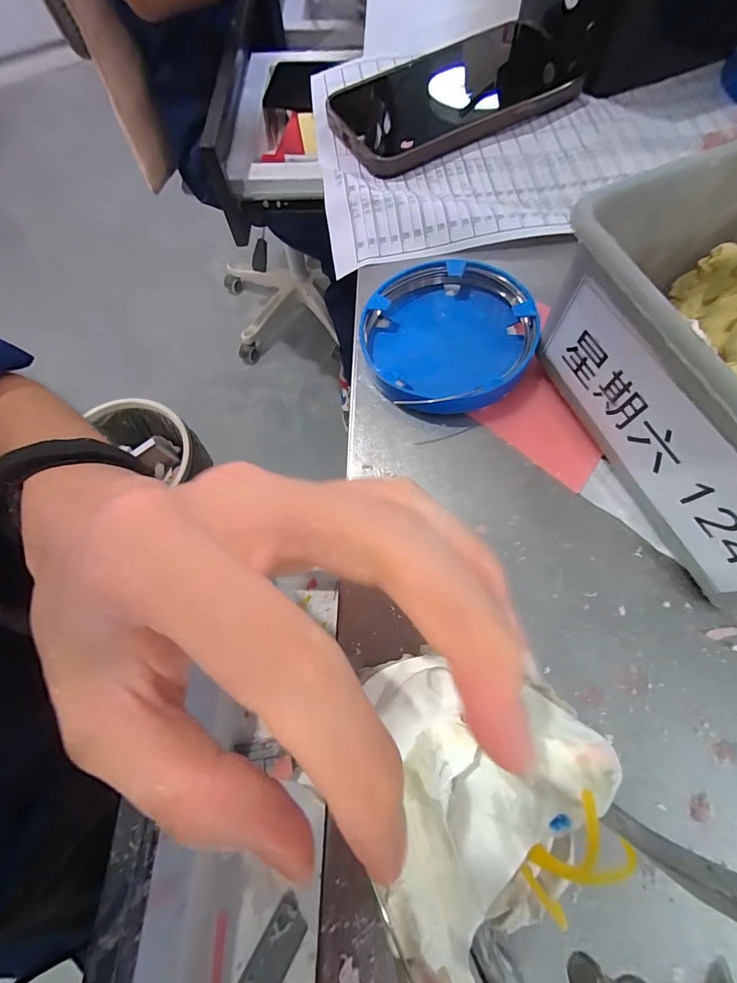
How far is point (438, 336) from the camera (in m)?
0.169
